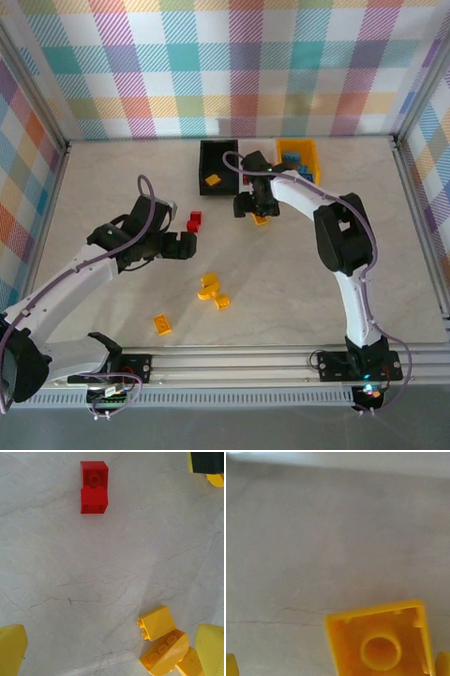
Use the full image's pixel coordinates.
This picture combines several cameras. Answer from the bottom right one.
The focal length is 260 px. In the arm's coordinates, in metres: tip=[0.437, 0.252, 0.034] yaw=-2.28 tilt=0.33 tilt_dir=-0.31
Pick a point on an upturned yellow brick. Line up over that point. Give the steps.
Upturned yellow brick: at (384, 667)
Where the gripper would land: (335, 665)
Gap right in the picture ≈ 0.017 m
Gap up in the picture ≈ 0.002 m
Picture right, in the arm's axes = (cos(yaw), sin(yaw)) = (cos(-2.28), sin(-2.28)) = (-0.651, -0.759)
Picture up, in the arm's axes = (-sin(yaw), cos(yaw)) = (0.759, -0.651)
Move = gap right * picture right + gap up * picture up = 0.017 * (-0.651, -0.759) + 0.002 * (0.759, -0.651) = (-0.010, -0.014) m
Goal = tip + move = (0.437, 0.252) + (-0.010, -0.014) = (0.427, 0.238) m
Length of the move = sqrt((-0.010)^2 + (-0.014)^2) = 0.017 m
Lined up before moving (within 0.02 m)? 0.017 < 0.02, so yes
